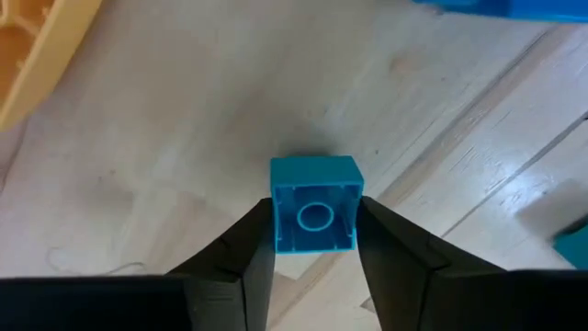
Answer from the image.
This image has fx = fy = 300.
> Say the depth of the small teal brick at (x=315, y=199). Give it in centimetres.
Roughly 10.0 centimetres from the viewpoint.
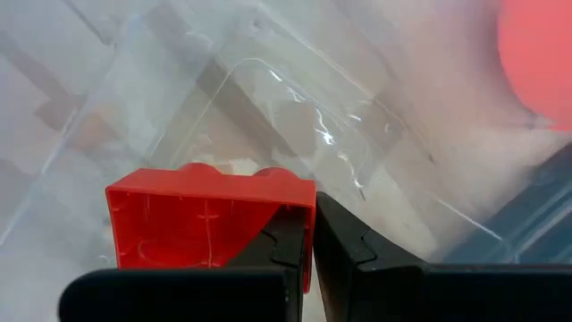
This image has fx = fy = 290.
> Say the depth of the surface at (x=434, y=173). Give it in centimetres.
Roughly 22.8 centimetres from the viewpoint.
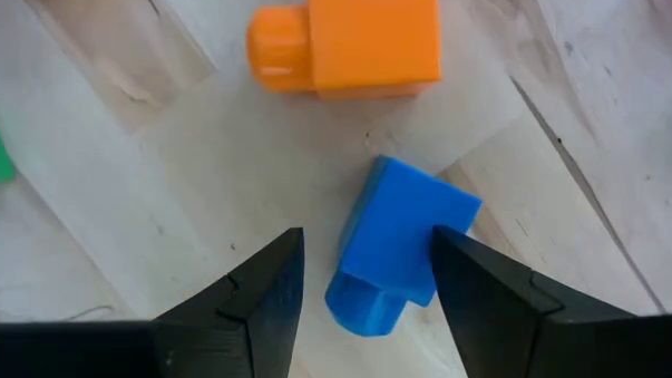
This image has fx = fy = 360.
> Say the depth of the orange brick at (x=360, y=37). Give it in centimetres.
Roughly 10.3 centimetres from the viewpoint.
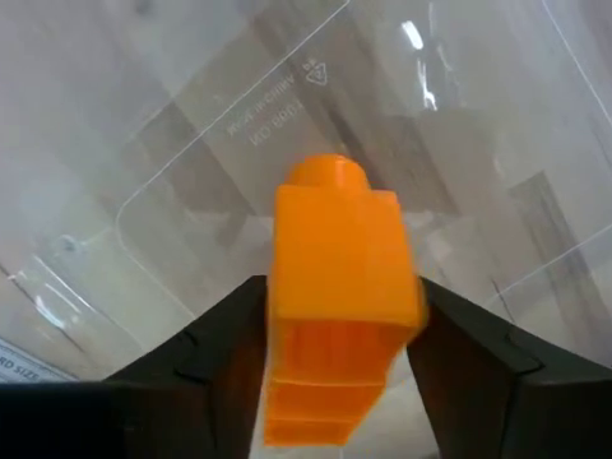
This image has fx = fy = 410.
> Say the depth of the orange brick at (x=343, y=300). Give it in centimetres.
Roughly 8.4 centimetres from the viewpoint.
